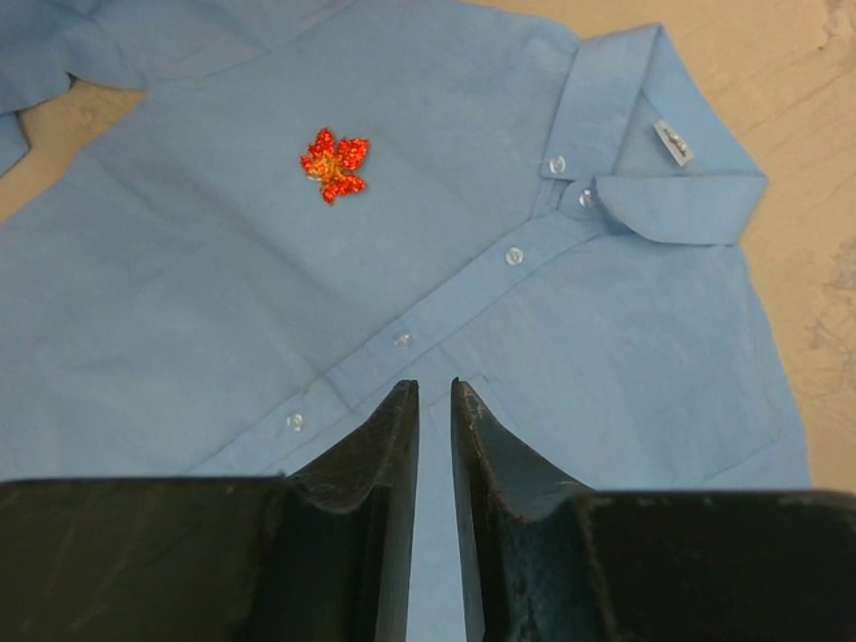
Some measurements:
What side-to-side motion aligns the claw with the brooch at (328, 161) (millimeters)? Digits only. Count left as positive.
70
Along the gripper's forward direction, how far do the fingertips have left to the brooch at (328, 161) (millimeters)? Digits only.
216
